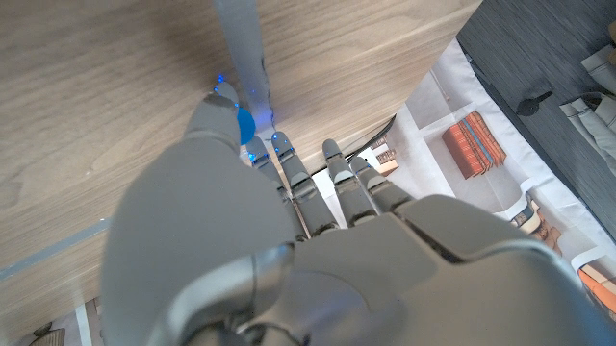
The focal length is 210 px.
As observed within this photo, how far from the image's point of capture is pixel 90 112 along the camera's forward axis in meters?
0.105

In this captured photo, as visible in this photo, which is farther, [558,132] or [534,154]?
[558,132]

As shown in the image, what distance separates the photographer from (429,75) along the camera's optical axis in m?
0.437

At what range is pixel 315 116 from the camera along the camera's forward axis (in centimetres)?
22.4

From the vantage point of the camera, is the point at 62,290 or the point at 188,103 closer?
the point at 188,103

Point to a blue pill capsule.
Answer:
(244, 125)

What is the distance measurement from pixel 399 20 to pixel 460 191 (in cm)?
40.4

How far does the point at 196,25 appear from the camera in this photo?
3.76 inches

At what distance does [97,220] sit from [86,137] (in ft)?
0.368

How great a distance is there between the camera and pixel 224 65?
0.120 metres

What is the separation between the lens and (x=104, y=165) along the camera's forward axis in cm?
13.9

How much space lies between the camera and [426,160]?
462 mm

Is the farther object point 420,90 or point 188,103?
point 420,90

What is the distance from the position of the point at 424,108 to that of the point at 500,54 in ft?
3.733

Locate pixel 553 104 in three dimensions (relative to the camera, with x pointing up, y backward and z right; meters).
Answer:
(0.332, -1.042, 1.218)

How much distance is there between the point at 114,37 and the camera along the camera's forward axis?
8.5 cm

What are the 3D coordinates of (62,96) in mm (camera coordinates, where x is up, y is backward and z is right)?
(33, -93, -104)

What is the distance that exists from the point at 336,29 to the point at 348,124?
0.534 feet
